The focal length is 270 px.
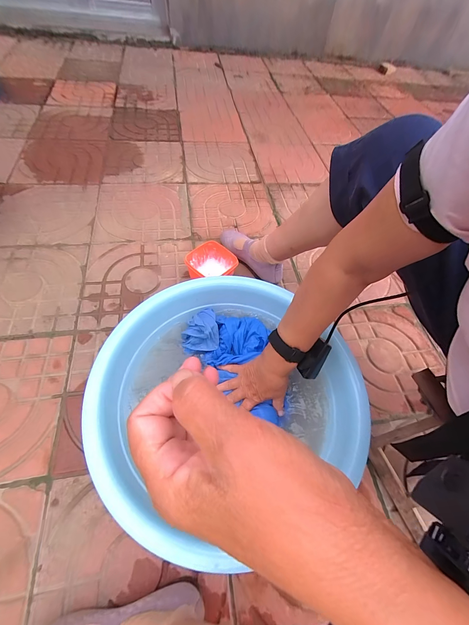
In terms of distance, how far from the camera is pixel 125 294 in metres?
0.692

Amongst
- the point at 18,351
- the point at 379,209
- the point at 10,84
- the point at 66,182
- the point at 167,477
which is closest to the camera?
the point at 167,477

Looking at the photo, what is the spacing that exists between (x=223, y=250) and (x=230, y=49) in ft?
5.698

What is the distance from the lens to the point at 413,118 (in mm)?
355

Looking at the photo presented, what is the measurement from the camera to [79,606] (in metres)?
0.386

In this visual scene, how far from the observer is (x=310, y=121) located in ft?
4.084

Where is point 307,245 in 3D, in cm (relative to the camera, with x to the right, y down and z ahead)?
(15.7, -14.4, 57.0)

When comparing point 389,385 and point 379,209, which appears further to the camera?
point 389,385

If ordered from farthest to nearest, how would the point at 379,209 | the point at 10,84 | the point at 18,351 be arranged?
1. the point at 10,84
2. the point at 18,351
3. the point at 379,209

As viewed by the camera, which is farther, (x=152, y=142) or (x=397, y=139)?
(x=152, y=142)

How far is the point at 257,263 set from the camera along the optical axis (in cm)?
69.0

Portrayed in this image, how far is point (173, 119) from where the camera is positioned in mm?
1168

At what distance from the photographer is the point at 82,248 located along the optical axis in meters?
0.759

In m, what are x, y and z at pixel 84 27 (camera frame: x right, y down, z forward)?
(-1.064, -2.029, 1.887)

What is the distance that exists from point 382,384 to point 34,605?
2.371 feet

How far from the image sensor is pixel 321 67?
1597 mm

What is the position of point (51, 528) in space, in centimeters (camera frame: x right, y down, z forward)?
(-29.7, 35.2, 43.1)

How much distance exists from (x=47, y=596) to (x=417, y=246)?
2.208 feet

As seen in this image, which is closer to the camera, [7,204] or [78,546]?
[78,546]

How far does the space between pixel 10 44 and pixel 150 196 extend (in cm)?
172.9

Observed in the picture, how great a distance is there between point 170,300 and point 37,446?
1.190ft

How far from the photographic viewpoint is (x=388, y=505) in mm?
494

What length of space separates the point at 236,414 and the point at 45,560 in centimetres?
55.0
